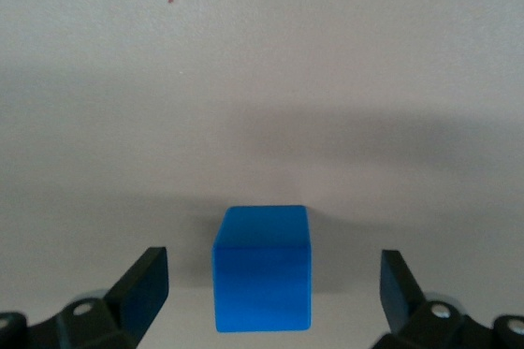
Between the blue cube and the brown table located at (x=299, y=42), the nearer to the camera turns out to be the blue cube.
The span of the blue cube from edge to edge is 4.8 cm.
